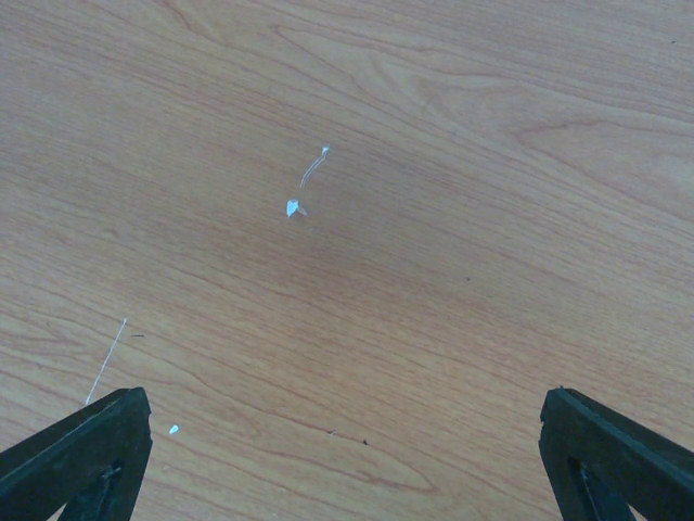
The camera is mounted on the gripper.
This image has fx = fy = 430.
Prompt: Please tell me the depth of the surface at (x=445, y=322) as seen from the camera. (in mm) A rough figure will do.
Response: 189 millimetres or so.

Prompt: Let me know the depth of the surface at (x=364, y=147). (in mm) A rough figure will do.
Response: Around 209 millimetres.

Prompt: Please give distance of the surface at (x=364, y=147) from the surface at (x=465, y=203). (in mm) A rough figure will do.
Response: 56 millimetres

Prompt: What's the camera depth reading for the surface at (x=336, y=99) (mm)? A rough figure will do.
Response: Maybe 215 millimetres.

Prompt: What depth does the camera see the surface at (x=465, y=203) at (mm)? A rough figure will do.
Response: Looks like 203 millimetres.

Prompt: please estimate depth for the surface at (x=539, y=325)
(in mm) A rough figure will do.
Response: Around 189 millimetres.

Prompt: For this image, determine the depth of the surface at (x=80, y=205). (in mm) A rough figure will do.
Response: Roughly 199 millimetres.

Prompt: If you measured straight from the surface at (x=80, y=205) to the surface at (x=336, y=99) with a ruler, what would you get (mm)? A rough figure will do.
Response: Looks like 134 millimetres.

